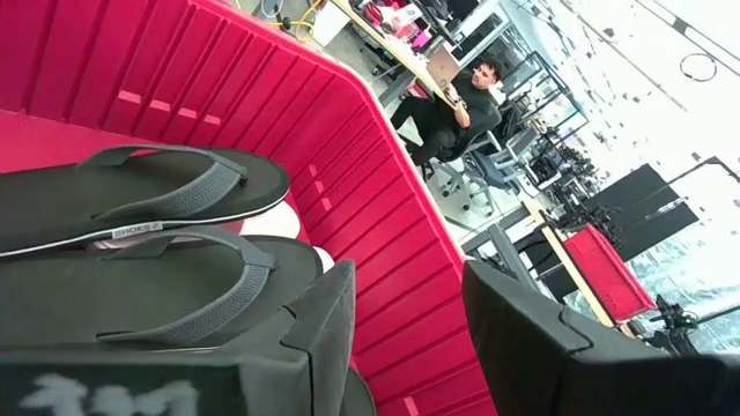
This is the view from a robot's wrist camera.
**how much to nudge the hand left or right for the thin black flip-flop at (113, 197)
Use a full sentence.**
The lateral move that lines the hand up with the thin black flip-flop at (113, 197) is 24.2 centimetres left.

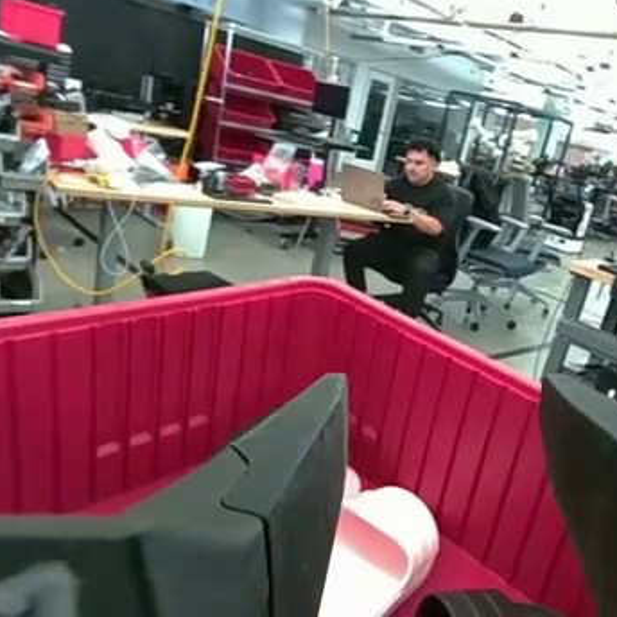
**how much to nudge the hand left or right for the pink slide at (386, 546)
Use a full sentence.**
The lateral move that lines the hand up with the pink slide at (386, 546) is 1.1 centimetres left.

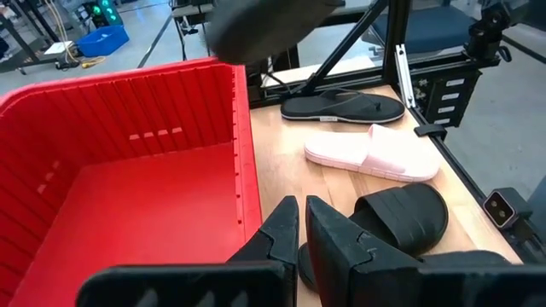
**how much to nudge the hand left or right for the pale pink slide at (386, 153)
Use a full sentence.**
The lateral move that lines the hand up with the pale pink slide at (386, 153) is 18.8 centimetres right.

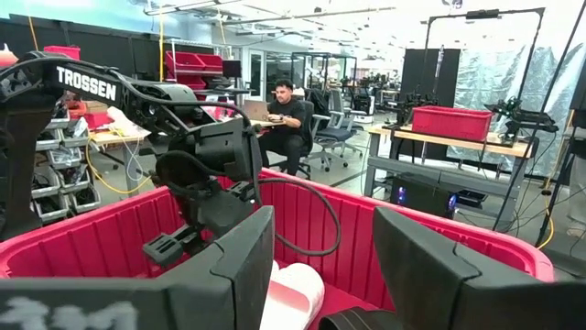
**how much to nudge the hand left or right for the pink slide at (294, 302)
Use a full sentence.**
The lateral move that lines the hand up with the pink slide at (294, 302) is 1.1 centimetres left.

